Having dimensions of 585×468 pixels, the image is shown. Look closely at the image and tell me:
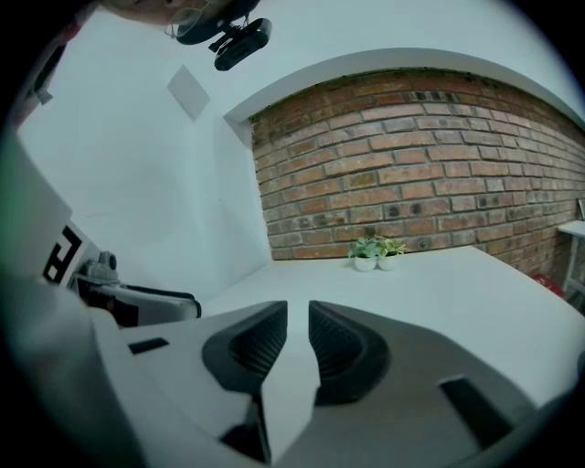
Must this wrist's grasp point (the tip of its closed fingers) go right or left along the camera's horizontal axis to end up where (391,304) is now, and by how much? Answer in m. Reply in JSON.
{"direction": "right", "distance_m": 0.184}

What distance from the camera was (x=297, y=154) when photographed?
49.8 centimetres

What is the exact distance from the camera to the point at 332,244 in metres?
0.503

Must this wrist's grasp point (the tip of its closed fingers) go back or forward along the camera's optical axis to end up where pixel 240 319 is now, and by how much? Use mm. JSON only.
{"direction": "back", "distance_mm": 43}

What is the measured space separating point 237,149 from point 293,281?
0.570 meters

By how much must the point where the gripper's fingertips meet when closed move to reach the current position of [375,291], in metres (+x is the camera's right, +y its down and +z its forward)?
(0.178, 0.073, 0.159)

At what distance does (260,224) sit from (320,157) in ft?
1.207

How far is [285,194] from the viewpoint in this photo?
54.7 centimetres

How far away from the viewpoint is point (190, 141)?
1.455 feet

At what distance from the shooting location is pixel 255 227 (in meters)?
0.572

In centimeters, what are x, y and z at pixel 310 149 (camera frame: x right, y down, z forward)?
(5.2, -31.9, 47.6)

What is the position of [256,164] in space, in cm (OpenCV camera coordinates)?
(-18.5, -31.4, 58.2)

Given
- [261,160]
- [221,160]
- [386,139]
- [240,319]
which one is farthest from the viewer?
[261,160]

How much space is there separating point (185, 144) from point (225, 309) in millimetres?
644

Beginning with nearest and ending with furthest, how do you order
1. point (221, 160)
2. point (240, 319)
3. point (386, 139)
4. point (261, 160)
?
point (240, 319) → point (386, 139) → point (221, 160) → point (261, 160)

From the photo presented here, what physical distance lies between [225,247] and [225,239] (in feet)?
0.095

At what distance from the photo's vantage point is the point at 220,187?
1.448 feet

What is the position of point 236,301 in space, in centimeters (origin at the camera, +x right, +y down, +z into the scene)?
(-15.9, 17.9, 32.6)

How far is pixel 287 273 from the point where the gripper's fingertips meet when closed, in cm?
35.8

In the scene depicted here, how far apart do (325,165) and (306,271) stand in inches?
14.83

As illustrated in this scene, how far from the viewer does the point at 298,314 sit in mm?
249

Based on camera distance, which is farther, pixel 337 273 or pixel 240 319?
pixel 337 273

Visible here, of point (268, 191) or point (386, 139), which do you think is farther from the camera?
point (268, 191)

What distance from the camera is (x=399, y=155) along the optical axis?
0.357 meters

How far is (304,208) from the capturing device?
0.524m

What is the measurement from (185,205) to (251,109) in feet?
1.555
